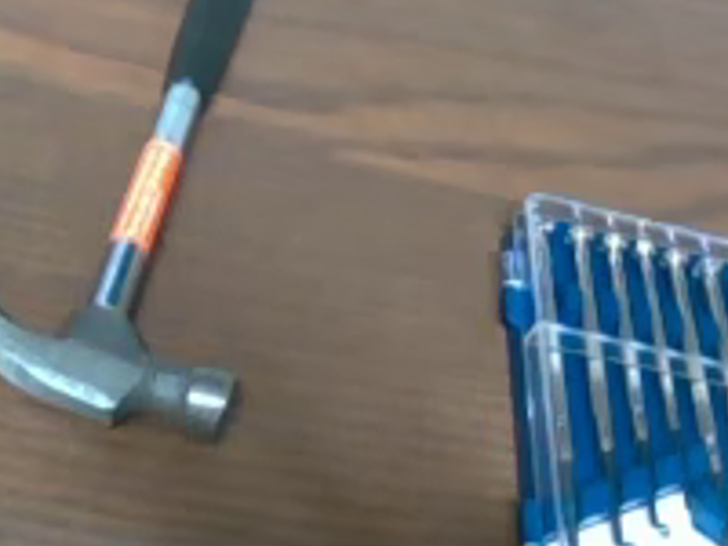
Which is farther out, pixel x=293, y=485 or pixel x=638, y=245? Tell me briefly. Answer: Pixel x=638, y=245 is the farther one.
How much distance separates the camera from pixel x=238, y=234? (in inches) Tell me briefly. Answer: That's 11.7 in.
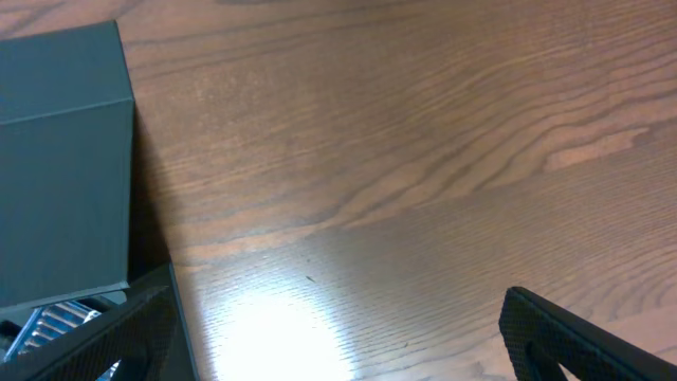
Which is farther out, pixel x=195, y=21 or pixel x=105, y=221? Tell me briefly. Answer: Pixel x=195, y=21 is the farther one.
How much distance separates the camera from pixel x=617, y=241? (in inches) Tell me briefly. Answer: That's 14.6 in.
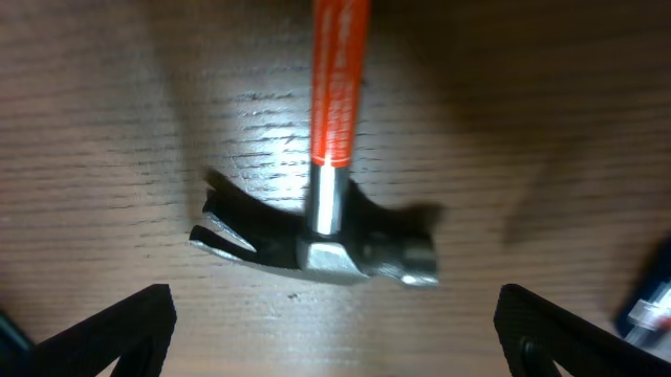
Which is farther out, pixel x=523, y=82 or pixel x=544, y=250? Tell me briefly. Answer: Pixel x=544, y=250 is the farther one.
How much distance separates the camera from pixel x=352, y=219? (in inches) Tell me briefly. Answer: That's 4.0 in.
